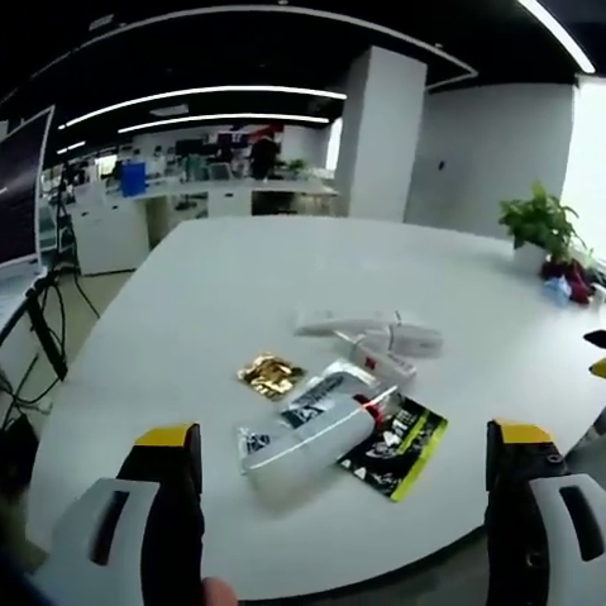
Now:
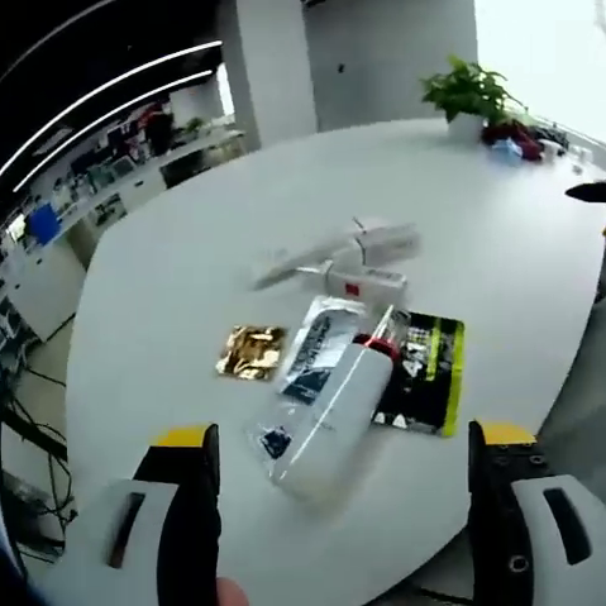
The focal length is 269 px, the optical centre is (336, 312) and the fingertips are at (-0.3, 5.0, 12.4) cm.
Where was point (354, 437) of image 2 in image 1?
[320, 467]
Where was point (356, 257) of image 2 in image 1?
[384, 341]
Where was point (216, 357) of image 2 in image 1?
[241, 366]
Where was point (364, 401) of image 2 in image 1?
[340, 445]
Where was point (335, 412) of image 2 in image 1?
[317, 442]
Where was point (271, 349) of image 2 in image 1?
[287, 380]
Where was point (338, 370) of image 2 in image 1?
[331, 412]
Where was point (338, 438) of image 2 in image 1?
[309, 458]
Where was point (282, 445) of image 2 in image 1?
[260, 447]
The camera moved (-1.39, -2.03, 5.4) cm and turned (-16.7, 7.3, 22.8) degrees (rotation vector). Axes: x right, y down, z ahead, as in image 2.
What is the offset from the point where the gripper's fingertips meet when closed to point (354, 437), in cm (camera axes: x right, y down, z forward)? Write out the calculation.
Match in image 1: (320, 467)
Lens distortion: too large to triangulate
Depth ≈ 17.1 cm
Right of the camera ≈ 1.2 cm
Down from the camera ≈ 8.6 cm
From the fingertips = (right, down, depth) - fingertips = (1.2, 8.6, 17.1) - (-0.3, 5.0, 12.4) = (1.5, 3.6, 4.7) cm
Would the fingertips close on that exact spot? no
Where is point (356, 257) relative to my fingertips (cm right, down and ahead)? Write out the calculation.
Match in image 1: (384, 341)
Lens distortion: too large to triangulate
Depth ≈ 31.8 cm
Right of the camera = (x - centre x) × depth / focal length = (356 - 336) × 31.8 / 269 = 2.4 cm
Down from the camera = (y - centre y) × depth / focal length = (257 - 312) × 31.8 / 269 = -6.5 cm
From the fingertips = (right, down, depth) - fingertips = (2.4, -6.5, 31.8) - (-0.3, 5.0, 12.4) = (2.7, -11.5, 19.4) cm
Would the fingertips close on that exact spot? no
